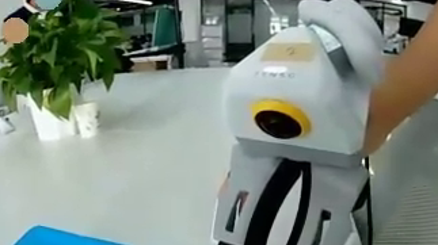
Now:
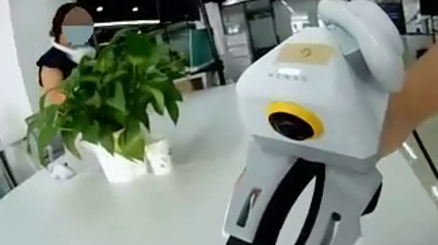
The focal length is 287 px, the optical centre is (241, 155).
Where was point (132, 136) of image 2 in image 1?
[61, 93]
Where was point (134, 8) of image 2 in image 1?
out of view
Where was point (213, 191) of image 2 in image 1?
[125, 156]
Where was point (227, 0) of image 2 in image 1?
out of view
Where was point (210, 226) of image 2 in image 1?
[108, 186]
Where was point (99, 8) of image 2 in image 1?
out of view
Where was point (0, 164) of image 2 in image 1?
out of view
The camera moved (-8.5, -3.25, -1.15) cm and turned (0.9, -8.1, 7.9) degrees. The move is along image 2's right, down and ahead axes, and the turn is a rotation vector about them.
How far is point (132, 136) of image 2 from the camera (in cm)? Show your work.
Same point in image 1: (61, 93)
Lens distortion: too large to triangulate
Estimated depth ≈ 55.6 cm
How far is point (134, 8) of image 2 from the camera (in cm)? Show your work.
Same point in image 1: out of view, so can't triangulate
Estimated depth ≈ 431.9 cm
